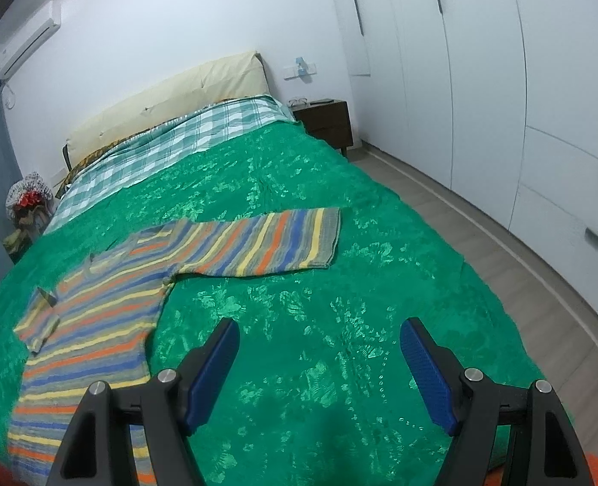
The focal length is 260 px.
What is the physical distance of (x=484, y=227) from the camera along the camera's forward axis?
3.213 ft

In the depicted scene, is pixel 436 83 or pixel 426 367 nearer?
pixel 426 367

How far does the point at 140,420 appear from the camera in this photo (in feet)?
0.189

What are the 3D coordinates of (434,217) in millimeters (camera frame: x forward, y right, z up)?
(1154, 650, 125)

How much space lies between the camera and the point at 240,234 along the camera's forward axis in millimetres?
399

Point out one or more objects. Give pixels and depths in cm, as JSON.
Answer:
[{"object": "striped sweater", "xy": [100, 322], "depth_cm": 30.4}, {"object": "green-checked sheet", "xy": [194, 137], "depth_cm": 131.1}, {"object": "bed", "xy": [357, 223], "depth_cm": 33.9}]

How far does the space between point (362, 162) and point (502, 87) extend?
51.07 inches

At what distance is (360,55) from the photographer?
58.26 inches

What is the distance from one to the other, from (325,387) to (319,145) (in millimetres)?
571

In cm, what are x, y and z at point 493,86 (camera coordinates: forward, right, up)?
(63.9, 68.6, 57.7)

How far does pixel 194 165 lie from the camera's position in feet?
3.007

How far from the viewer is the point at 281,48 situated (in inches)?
62.29

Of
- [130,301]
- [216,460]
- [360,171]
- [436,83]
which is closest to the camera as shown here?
[216,460]

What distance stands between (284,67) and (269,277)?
1930 millimetres

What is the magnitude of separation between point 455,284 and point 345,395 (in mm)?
143

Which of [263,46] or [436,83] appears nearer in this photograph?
[436,83]

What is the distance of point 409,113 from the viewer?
1.251 meters

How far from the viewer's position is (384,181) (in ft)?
5.117
